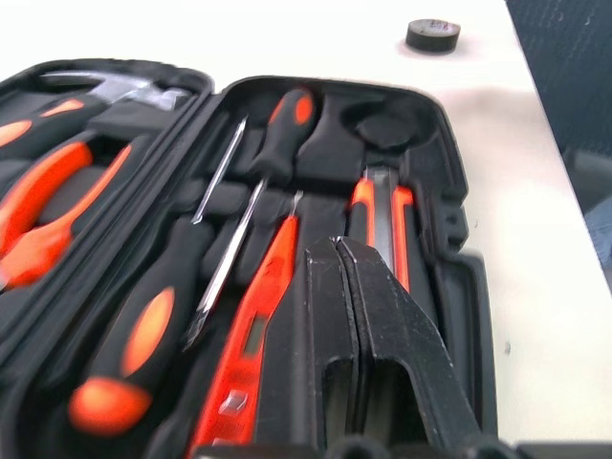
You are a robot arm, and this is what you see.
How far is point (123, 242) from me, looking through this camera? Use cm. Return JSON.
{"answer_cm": 14.9}
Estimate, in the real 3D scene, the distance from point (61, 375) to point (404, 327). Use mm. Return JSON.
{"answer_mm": 110}
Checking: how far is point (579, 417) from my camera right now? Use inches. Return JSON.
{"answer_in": 5.2}
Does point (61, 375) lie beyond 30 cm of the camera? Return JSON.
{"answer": false}
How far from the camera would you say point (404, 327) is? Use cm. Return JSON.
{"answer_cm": 6.3}
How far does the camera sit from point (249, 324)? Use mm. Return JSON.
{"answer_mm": 135}
